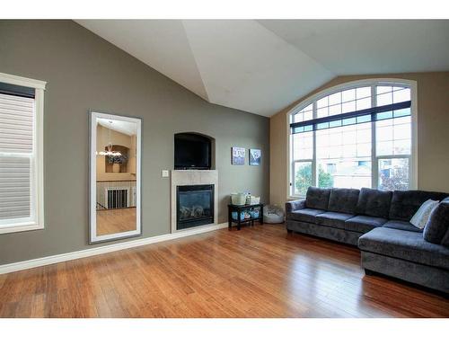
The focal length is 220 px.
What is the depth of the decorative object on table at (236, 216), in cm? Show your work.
Edges: (231, 216), (245, 216)
True size ≈ 28.5 cm
Apparent size = 245 - 231 = 14 px
Distance from the camera = focal length × true size / apparent size = 220 × 28.5 / 14 = 447.9 cm
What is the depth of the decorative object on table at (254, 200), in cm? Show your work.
Edges: (246, 199), (260, 199)
True size ≈ 31.8 cm
Apparent size = 260 - 246 = 14 px
Distance from the camera = focal length × true size / apparent size = 220 × 31.8 / 14 = 499.7 cm
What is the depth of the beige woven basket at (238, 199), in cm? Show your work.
Edges: (230, 199), (246, 199)
True size ≈ 32.6 cm
Apparent size = 246 - 230 = 16 px
Distance from the camera = focal length × true size / apparent size = 220 × 32.6 / 16 = 448.2 cm
